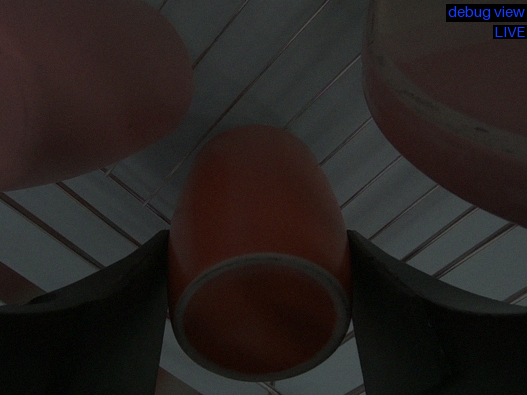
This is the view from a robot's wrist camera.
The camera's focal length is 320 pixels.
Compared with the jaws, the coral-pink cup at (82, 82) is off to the left.
